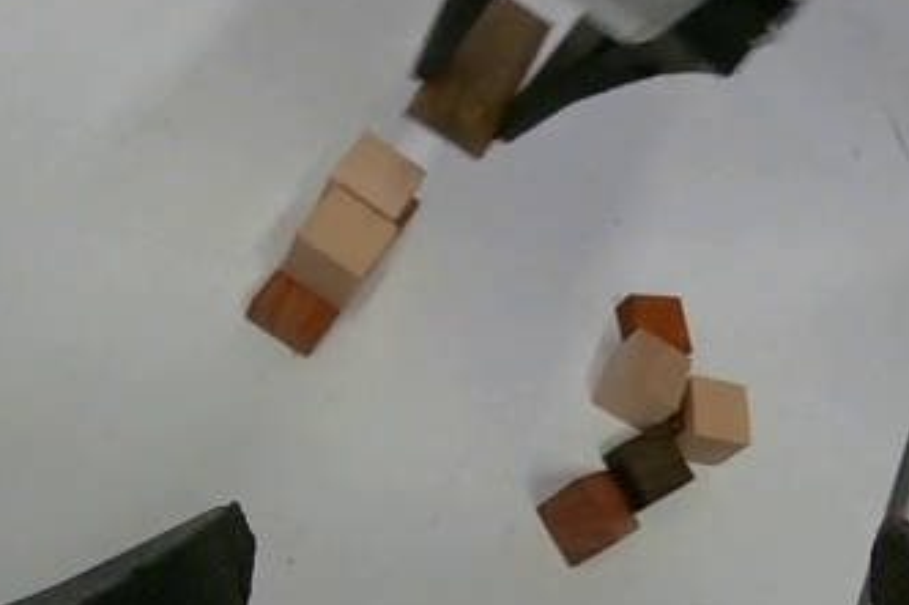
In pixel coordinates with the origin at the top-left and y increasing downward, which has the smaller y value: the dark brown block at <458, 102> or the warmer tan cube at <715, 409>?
The dark brown block
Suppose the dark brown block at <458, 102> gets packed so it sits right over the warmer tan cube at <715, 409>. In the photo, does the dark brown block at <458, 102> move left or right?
Right
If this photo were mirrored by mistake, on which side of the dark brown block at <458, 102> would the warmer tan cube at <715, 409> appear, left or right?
Left
